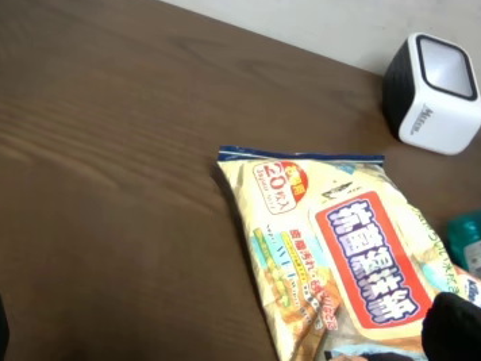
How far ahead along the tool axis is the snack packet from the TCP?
5.6 inches
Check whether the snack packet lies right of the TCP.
Yes
